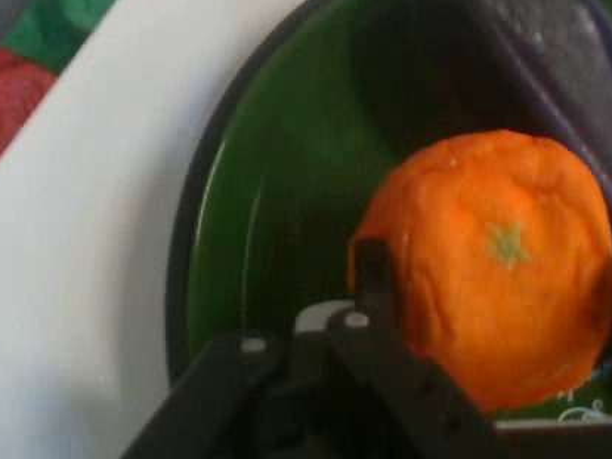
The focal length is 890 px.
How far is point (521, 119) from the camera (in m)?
0.229
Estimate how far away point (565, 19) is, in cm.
23.0
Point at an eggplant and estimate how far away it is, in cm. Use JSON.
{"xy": [524, 46], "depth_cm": 22.6}
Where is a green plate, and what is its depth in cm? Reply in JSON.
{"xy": [325, 105], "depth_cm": 25.5}
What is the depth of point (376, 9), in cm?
25.5
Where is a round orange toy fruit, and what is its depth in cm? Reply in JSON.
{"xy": [494, 224], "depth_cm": 16.9}
